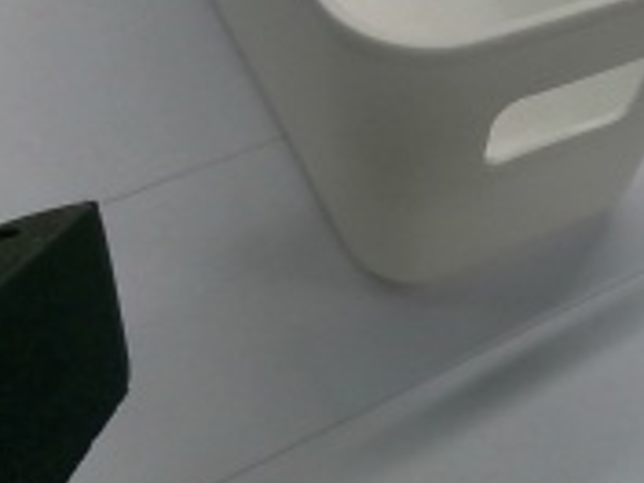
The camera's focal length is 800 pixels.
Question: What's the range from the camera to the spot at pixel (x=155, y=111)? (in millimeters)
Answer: 263 millimeters

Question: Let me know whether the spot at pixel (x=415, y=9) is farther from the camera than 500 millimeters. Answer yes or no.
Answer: no

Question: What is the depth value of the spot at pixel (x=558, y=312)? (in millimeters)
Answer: 212 millimeters

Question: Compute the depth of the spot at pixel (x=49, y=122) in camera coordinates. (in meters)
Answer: 0.263 meters

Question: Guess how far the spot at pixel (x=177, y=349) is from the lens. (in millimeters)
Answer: 215 millimeters

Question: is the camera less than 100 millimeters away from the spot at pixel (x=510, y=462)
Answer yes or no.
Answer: no

